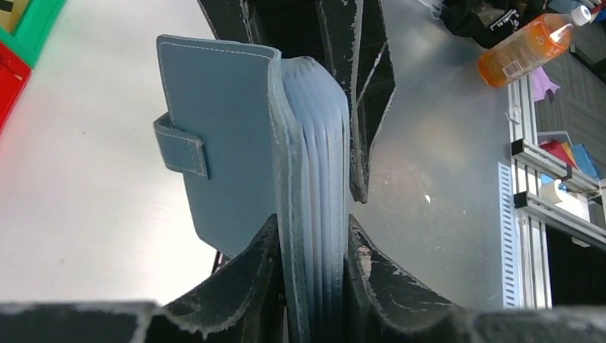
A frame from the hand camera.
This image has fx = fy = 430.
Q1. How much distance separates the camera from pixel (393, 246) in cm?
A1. About 60.8 cm

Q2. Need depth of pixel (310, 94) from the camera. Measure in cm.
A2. About 8.8 cm

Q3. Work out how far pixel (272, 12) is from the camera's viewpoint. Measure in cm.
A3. About 19.2 cm

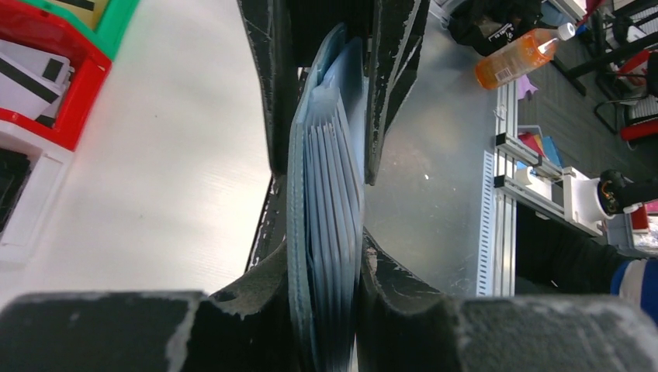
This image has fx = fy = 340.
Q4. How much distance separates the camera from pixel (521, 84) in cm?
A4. About 265.3 cm

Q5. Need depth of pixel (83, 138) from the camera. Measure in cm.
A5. About 39.3 cm

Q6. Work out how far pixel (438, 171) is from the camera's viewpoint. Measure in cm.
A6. About 69.0 cm

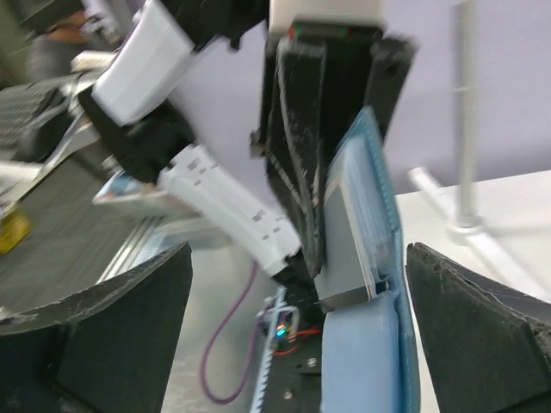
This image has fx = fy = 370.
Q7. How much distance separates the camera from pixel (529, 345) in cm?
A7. About 6.5 cm

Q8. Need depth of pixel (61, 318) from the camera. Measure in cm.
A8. About 7.8 cm

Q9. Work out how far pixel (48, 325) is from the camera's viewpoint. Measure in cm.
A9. About 7.2 cm

